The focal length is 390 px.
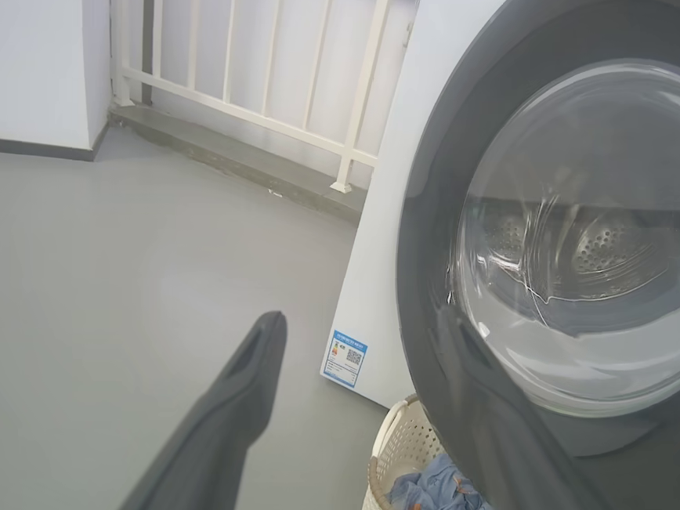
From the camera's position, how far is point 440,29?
423 mm

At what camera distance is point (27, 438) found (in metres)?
0.543

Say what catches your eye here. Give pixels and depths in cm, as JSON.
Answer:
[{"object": "cream railing", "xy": [247, 110], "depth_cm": 148.4}, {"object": "smooth grey floor", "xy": [27, 290], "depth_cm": 79.4}, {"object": "low ledge", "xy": [225, 153], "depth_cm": 151.3}]

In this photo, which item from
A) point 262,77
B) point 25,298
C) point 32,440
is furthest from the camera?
point 262,77

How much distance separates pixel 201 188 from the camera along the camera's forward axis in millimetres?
1360

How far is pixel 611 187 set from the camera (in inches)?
17.20

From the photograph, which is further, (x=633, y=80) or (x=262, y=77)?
(x=262, y=77)

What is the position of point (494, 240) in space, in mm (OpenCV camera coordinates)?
(214, -20, 516)

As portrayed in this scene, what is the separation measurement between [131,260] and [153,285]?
0.384ft

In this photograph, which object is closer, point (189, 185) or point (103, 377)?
point (103, 377)

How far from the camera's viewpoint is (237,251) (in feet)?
3.494

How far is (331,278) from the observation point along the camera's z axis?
1.041 m

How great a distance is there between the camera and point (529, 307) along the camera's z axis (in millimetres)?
534

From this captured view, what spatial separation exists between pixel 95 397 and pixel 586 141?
780 mm

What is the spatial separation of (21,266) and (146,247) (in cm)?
24.9

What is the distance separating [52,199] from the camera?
1.121 m

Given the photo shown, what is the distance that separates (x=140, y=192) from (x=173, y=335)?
2.233 feet

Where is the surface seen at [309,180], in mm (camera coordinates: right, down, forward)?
(-110, -276, 1458)
